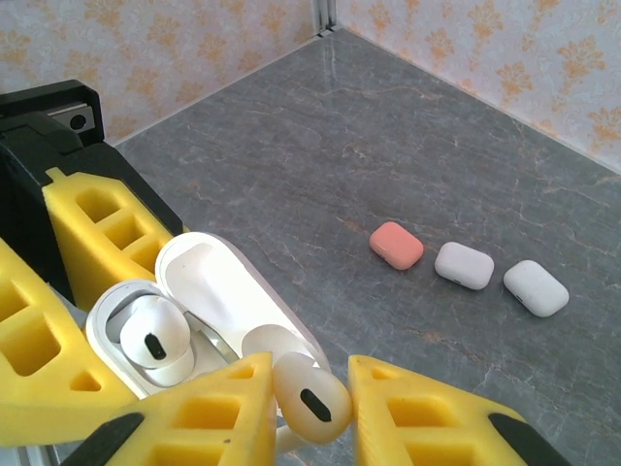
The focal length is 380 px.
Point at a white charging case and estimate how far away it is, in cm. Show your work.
Pixel: (529, 282)
Endpoints: (522, 303), (549, 273)
Span in the image = sqrt((549 - 522)**2 + (303 - 273)**2) = 40 px
Physical span ~ 4.4 cm
Distance = focal length * physical span / span in the image = 380 * 4.4 / 40 = 41.8 cm
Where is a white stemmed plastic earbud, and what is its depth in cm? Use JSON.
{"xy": [153, 337], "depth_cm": 8.7}
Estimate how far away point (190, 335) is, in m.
0.100
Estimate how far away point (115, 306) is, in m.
0.092
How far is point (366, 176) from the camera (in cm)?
52.9
